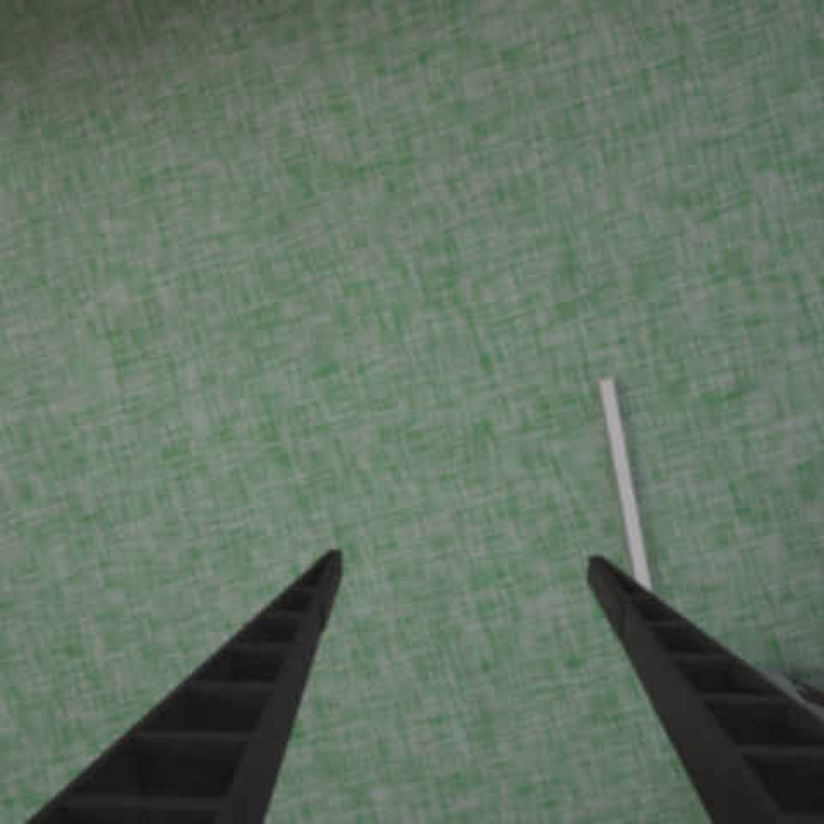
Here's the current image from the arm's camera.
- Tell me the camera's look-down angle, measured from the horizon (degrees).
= 84
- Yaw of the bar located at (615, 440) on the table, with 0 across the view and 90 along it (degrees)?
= 79
